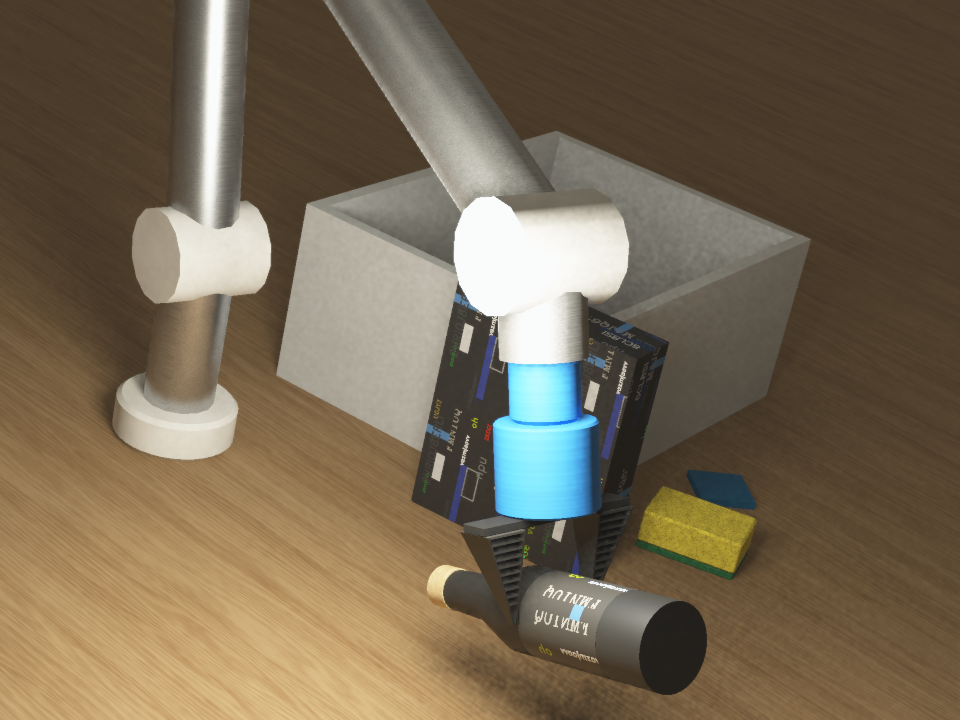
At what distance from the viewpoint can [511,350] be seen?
4.579 ft

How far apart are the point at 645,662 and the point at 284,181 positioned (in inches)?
45.82

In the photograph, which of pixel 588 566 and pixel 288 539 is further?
pixel 288 539

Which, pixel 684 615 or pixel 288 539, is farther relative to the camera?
pixel 288 539

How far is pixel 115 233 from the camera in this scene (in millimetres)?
2169

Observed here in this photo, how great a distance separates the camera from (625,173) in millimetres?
2148

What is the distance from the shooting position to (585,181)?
2177mm

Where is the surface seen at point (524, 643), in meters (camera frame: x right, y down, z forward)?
(0.029, 0.187, 1.425)

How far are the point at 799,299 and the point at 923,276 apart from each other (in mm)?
222

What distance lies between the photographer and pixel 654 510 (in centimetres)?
179.3

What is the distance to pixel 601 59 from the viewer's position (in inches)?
120.27

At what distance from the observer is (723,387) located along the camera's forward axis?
203.1 cm

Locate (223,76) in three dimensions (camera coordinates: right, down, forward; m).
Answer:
(-0.200, -0.221, 1.683)

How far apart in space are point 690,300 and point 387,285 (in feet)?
0.87

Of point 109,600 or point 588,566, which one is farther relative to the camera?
point 109,600

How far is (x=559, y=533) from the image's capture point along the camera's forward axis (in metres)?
1.72

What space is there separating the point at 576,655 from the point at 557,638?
18 mm

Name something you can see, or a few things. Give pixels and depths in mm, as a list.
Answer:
- bottle (587, 625): 1372 mm
